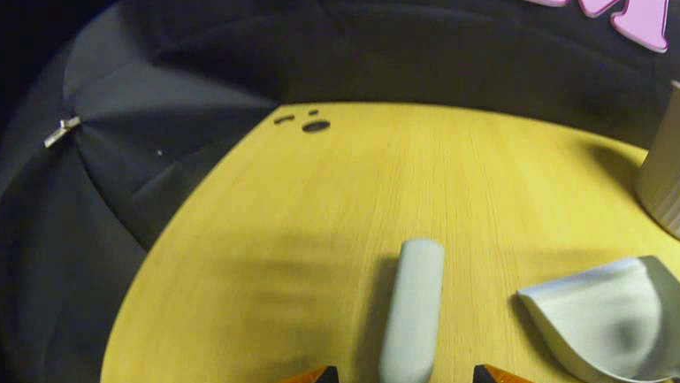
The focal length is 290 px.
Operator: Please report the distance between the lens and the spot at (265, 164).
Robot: The camera is 43.4 cm from the spot at (265, 164).
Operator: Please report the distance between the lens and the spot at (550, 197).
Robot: The camera is 30.4 cm from the spot at (550, 197).
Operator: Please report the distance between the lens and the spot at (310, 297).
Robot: The camera is 24.1 cm from the spot at (310, 297).
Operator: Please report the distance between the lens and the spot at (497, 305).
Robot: The camera is 20.3 cm from the spot at (497, 305).
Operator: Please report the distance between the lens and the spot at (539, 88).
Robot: The camera is 43.0 cm from the spot at (539, 88).
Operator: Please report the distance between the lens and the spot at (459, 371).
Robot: The camera is 16.0 cm from the spot at (459, 371).
